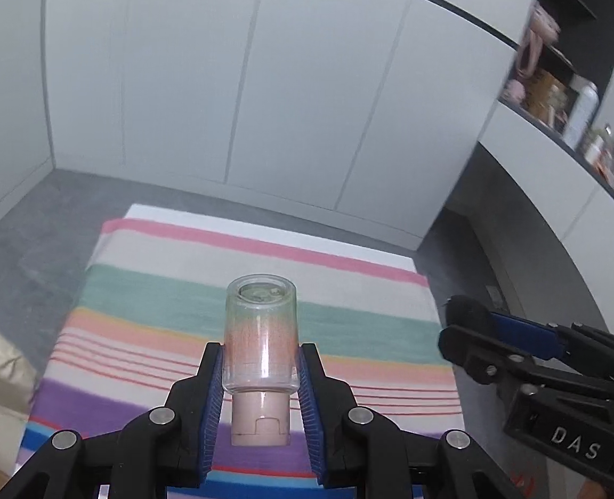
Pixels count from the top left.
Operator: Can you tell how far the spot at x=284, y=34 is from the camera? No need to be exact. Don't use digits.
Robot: Ninety-two centimetres.
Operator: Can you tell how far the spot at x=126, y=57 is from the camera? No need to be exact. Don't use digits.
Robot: Ninety-three centimetres.
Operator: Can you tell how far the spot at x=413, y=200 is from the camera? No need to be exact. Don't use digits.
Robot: One hundred thirty-two centimetres.
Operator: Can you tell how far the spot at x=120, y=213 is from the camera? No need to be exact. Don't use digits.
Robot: One hundred thirteen centimetres.
